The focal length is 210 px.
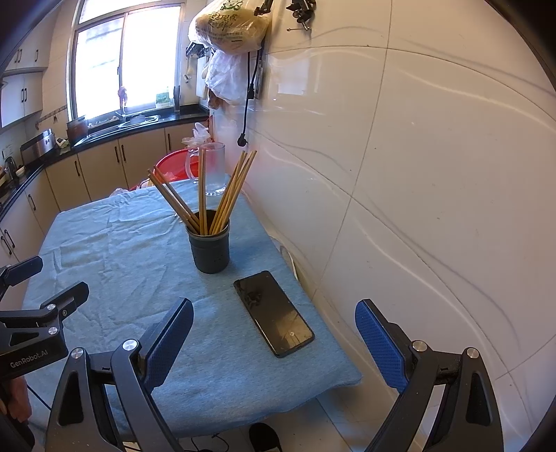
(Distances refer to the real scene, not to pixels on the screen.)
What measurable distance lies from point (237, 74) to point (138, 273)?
0.749m

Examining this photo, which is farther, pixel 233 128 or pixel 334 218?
pixel 233 128

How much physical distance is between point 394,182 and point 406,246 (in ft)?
0.349

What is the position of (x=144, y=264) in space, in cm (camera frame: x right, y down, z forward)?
(-28.2, 5.1, 40.3)

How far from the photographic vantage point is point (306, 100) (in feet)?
1.391

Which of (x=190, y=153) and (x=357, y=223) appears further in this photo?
(x=190, y=153)

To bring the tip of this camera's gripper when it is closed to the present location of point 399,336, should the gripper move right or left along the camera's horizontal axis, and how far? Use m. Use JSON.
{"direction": "right", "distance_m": 0.056}

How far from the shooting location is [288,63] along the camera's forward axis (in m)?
0.422

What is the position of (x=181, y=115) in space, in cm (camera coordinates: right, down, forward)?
(-74.0, -101.0, 138.4)

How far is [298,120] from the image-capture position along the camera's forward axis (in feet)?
1.559

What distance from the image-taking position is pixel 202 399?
23.2 cm

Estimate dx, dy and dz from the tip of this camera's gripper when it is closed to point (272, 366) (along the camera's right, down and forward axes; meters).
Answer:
(-0.002, 0.157, 0.159)

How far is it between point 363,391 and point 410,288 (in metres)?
0.400

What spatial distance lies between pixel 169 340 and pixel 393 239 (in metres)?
0.359

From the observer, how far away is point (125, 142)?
1.151 meters

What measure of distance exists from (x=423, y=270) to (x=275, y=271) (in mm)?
282

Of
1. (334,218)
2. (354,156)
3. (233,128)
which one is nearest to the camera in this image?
(354,156)

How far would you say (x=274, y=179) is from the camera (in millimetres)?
675

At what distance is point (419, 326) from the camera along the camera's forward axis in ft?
0.964

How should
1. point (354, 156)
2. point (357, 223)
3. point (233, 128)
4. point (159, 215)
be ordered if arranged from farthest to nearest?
1. point (233, 128)
2. point (159, 215)
3. point (357, 223)
4. point (354, 156)

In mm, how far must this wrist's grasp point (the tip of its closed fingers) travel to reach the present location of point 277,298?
257

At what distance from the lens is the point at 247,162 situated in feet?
1.199

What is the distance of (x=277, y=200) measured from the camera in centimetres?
69.2

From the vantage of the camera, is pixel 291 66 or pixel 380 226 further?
pixel 291 66

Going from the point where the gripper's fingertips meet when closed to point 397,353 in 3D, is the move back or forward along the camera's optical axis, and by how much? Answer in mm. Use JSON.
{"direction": "back", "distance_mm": 62}

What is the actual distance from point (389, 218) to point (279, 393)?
0.330 metres

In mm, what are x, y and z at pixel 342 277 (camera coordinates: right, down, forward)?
(162, 86, 482)
